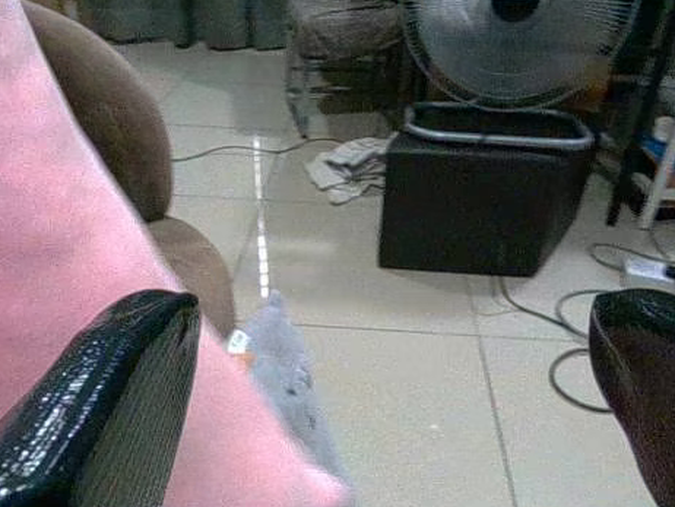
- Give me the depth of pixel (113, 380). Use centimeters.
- 7.1cm
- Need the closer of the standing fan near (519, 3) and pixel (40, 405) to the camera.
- Pixel (40, 405)
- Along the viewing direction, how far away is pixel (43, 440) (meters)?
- 0.061m
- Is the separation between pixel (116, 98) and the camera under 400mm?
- No
